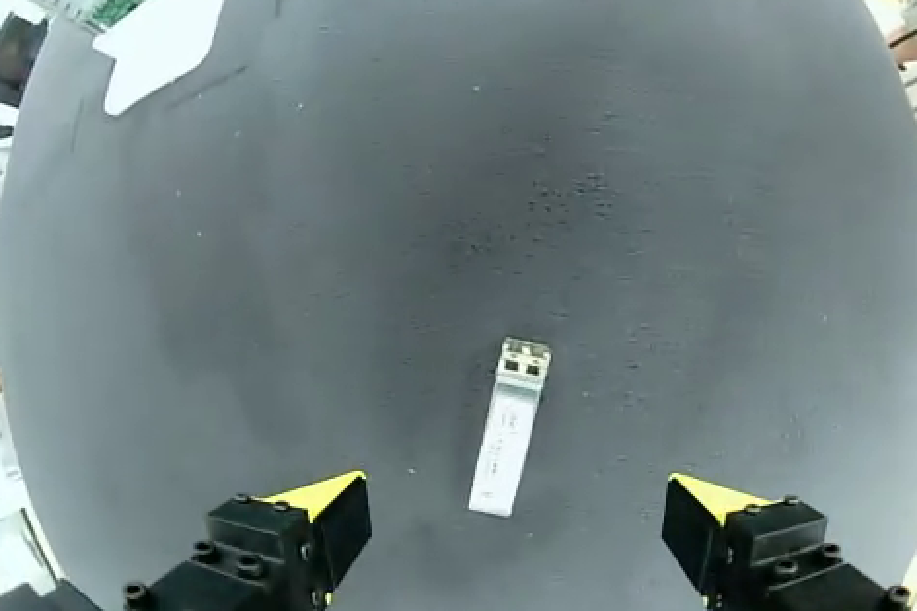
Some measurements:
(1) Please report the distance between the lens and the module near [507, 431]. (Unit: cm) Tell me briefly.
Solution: Relative to the camera, the module near [507, 431] sits at a depth of 11.6 centimeters.
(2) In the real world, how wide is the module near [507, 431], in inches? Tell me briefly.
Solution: The breadth of the module near [507, 431] is about 0.6 inches.
